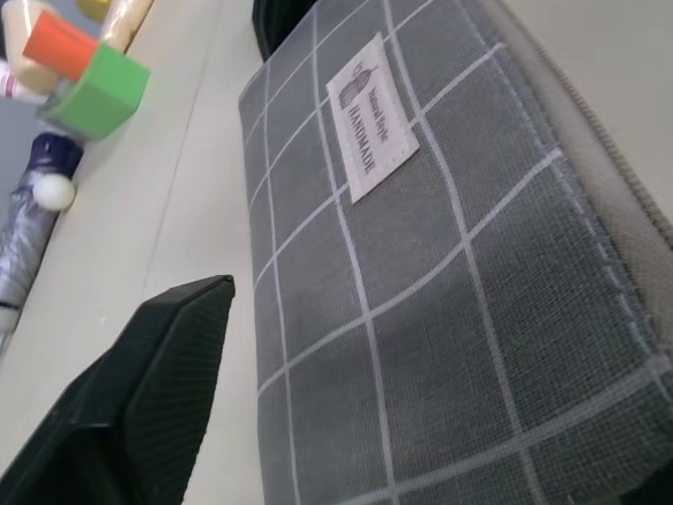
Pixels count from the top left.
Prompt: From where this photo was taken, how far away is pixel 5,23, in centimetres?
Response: 47.2 cm

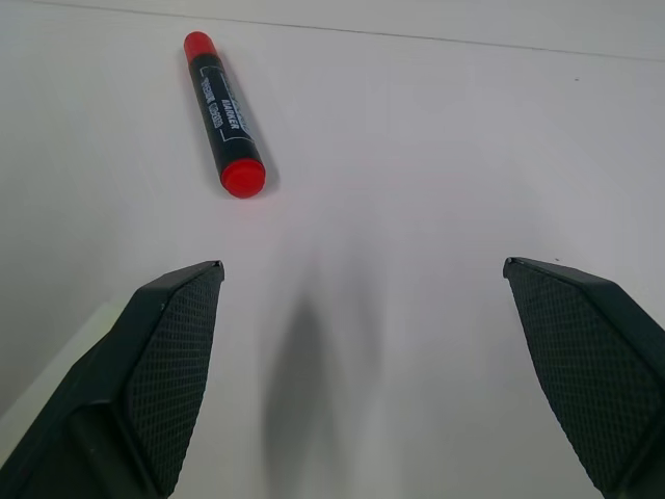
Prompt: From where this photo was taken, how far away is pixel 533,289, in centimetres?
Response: 8.9 cm

